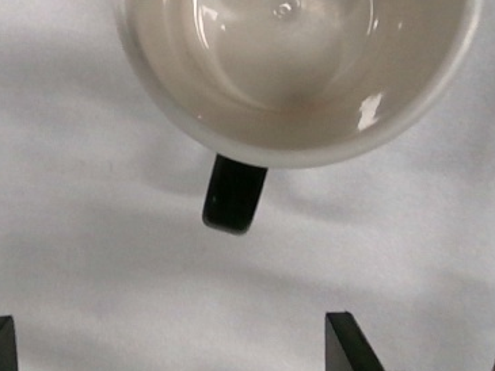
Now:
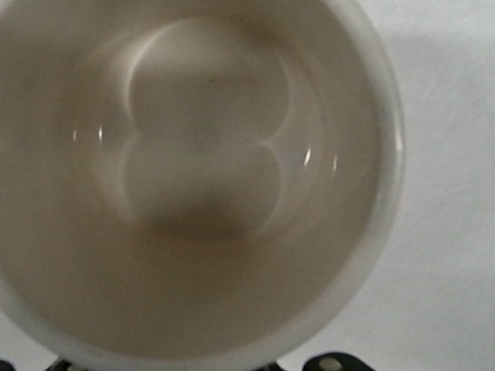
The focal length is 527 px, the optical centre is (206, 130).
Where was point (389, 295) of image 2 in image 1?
[296, 193]
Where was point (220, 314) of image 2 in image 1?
moved
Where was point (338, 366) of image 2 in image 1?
on the gripper
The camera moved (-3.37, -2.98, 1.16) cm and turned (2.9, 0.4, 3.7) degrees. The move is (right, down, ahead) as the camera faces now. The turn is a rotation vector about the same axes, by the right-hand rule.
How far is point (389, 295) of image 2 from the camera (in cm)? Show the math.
Match in image 1: (296, 193)
Lens distortion: small
With the camera's turn undone = (296, 193) rotated by (-2.9, -0.4, -3.7) degrees = (298, 214)
Disparity in x = 298 - 389 = -91 px
Pixels from centre = 298 - 206 = 92 px
Depth = (focal length * move right - pixels from centre * move ahead) / disparity = (527 * (-3.37) - 92 * 1.16) / (-91) = (-1775.99 - 106.72) / (-91) = -1882.71 / (-91) = 20.7 cm
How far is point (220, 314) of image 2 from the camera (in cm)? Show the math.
Match in image 1: it moved, so can't triangulate
Depth by eye ~ 13.1 cm
